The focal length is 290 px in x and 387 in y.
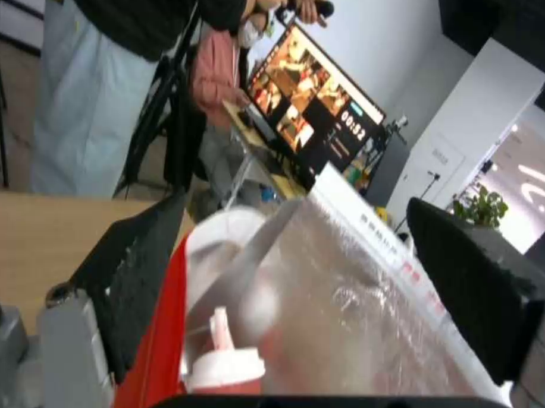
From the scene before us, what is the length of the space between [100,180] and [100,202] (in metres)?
0.325

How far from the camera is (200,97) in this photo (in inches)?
68.22

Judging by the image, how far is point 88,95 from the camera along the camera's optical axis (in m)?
0.749

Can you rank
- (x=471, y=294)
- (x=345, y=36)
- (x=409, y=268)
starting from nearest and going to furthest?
(x=471, y=294), (x=409, y=268), (x=345, y=36)

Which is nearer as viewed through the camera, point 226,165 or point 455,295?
point 455,295

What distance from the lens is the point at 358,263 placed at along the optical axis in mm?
340

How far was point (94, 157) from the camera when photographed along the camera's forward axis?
2.607ft

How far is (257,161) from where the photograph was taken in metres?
1.476

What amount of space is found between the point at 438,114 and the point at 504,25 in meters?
1.319

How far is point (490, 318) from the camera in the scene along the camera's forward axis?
85mm

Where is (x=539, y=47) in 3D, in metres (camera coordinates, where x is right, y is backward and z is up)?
(3.958, -4.279, 1.744)

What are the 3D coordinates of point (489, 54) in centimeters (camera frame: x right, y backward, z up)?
(342.9, -455.7, 177.8)

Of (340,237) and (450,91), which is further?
(450,91)

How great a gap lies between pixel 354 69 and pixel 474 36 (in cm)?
232.6

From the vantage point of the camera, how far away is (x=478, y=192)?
180.78 inches

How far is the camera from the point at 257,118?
1.680 m

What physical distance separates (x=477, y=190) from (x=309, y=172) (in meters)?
4.571

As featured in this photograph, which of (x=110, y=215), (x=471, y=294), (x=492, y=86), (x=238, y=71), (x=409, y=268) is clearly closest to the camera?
(x=471, y=294)

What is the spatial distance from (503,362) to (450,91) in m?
5.853

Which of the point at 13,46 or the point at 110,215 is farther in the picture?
the point at 13,46

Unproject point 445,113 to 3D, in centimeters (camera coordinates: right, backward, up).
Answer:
(287.0, -477.3, 112.9)

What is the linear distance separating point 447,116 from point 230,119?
4.508m

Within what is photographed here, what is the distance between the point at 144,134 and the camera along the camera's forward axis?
44.56 inches
